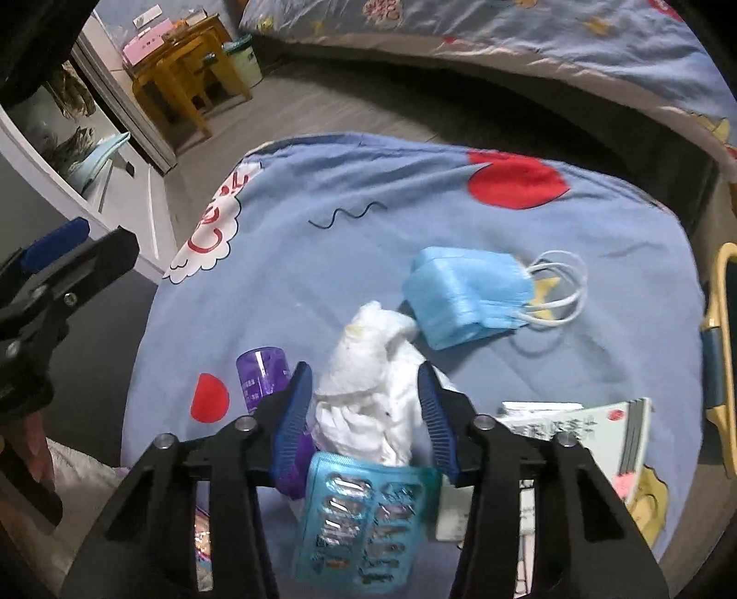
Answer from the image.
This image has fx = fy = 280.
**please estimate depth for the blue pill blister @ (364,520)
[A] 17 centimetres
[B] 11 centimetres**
B

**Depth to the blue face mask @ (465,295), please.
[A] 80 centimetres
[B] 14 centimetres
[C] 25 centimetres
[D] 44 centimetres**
B

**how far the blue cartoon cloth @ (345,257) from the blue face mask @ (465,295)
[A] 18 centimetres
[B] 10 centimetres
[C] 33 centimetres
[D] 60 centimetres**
B

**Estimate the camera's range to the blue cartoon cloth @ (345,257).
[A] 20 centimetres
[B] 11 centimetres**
A

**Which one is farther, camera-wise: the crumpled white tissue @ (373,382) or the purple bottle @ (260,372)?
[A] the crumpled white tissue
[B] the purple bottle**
B

